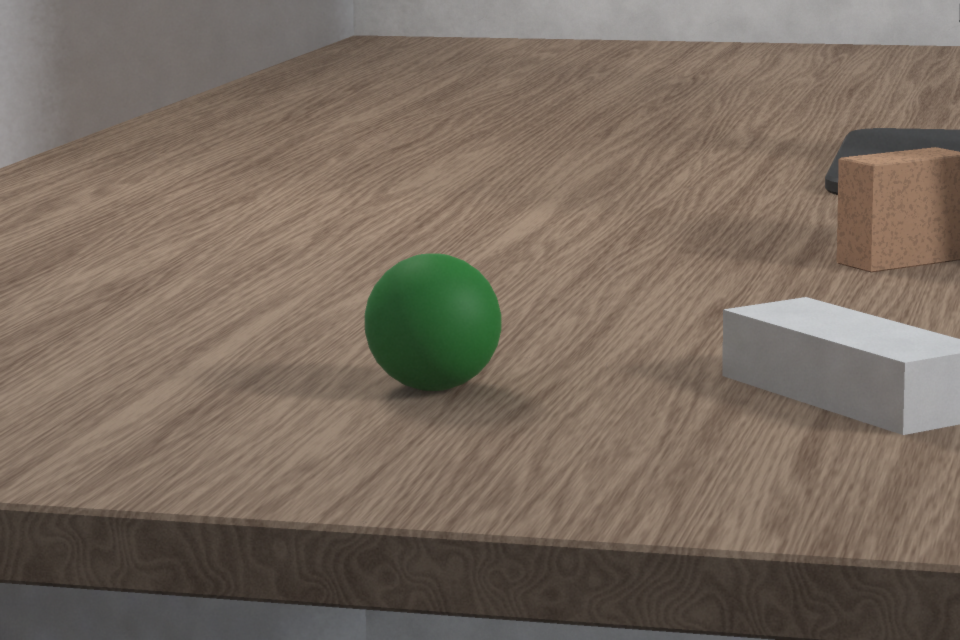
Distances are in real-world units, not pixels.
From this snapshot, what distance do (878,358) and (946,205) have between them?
1.091ft

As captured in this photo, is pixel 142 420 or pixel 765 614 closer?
pixel 765 614

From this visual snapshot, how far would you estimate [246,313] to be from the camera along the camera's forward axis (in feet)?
3.992

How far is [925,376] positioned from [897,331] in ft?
0.159

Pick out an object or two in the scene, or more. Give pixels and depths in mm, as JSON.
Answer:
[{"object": "ball", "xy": [432, 322], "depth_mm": 1036}]

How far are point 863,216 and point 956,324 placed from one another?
13.0 centimetres

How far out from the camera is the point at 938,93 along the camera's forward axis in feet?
6.409

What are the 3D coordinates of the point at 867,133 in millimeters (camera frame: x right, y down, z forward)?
(254, -122, 1690)

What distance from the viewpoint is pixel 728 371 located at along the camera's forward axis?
42.64 inches

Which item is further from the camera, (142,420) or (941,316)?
(941,316)

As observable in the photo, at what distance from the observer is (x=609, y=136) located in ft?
5.759

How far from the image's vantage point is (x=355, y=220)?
1.453 metres

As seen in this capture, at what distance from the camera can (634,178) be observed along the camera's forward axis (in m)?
1.584

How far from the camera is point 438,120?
72.38 inches

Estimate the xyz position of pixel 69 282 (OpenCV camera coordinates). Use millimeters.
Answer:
(-206, -19, 1292)

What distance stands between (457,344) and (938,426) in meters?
0.194

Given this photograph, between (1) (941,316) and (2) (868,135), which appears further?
(2) (868,135)

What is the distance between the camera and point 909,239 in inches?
51.33
